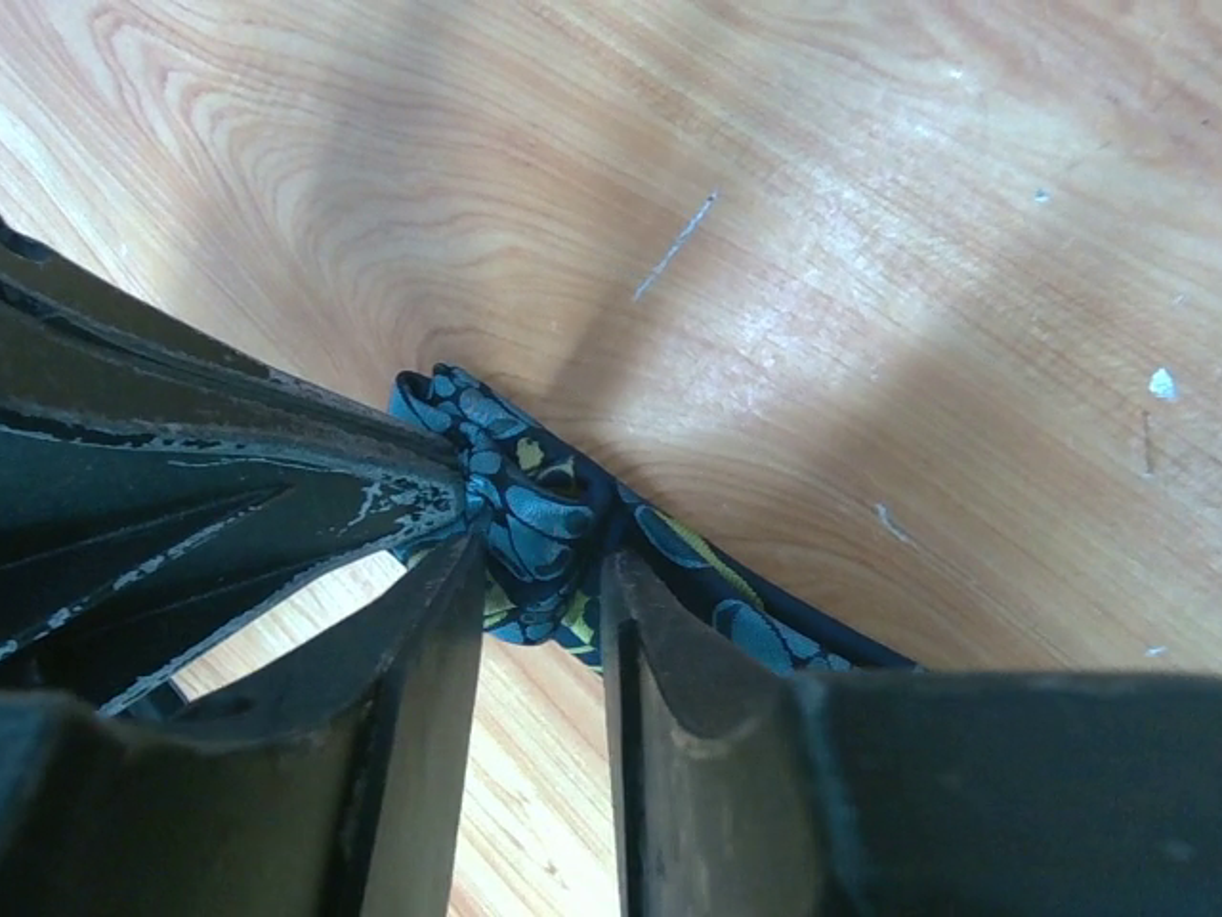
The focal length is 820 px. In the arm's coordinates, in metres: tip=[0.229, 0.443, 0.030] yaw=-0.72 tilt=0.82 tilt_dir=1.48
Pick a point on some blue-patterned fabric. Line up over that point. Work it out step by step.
Blue-patterned fabric: pixel (566, 514)
Going straight down, the gripper lands at: (539, 552)
Offset right in the image ~ 0.008 m
Offset up in the image ~ 0.009 m
Image right, in the arm's axes = (cos(yaw), sin(yaw)) = (cos(-0.72), sin(-0.72)) = (0.752, -0.659)
Image up, in the arm's axes = (-sin(yaw), cos(yaw)) = (0.659, 0.752)
Move = offset right * image right + offset up * image up = 0.008 * (0.752, -0.659) + 0.009 * (0.659, 0.752) = (0.012, 0.001) m
Target = tip + move = (0.229, 0.443) + (0.012, 0.001) = (0.241, 0.444) m
Distance to move = sqrt(0.012**2 + 0.001**2) = 0.012 m
Lined up before the move (within 0.02 m)? 0.012 < 0.02, so yes
